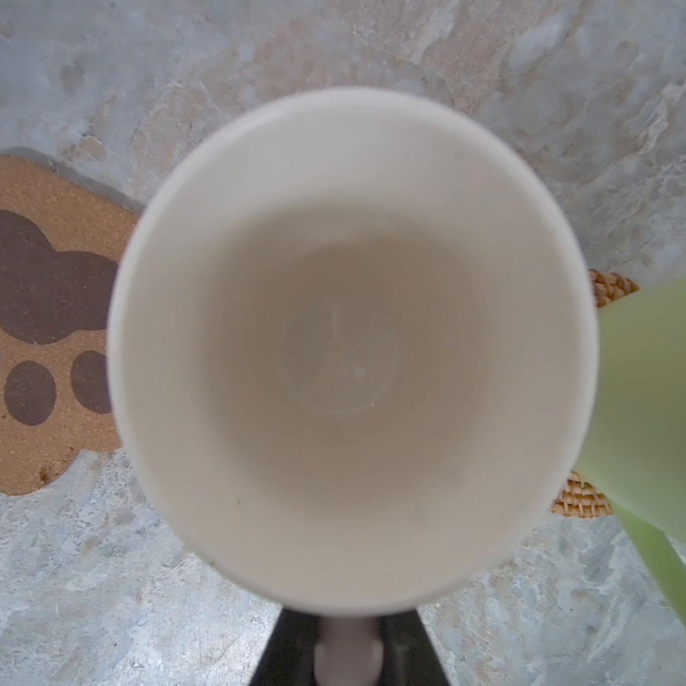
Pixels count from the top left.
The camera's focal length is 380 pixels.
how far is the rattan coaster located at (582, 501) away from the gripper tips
14.3 cm.
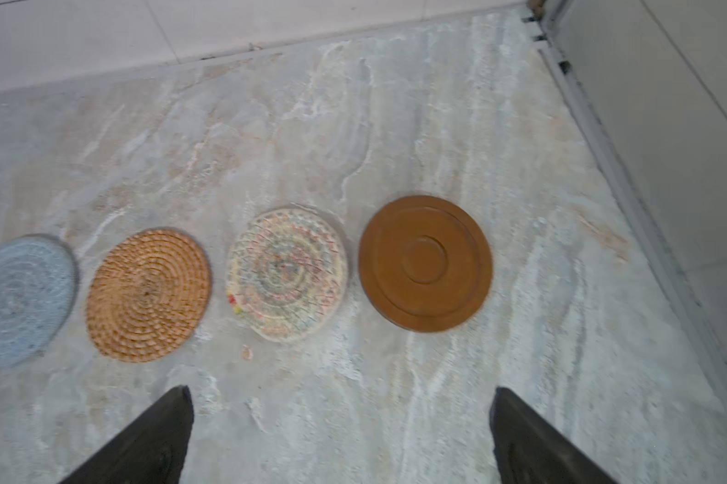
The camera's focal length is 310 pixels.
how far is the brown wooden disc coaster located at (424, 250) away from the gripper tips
18.6 cm.
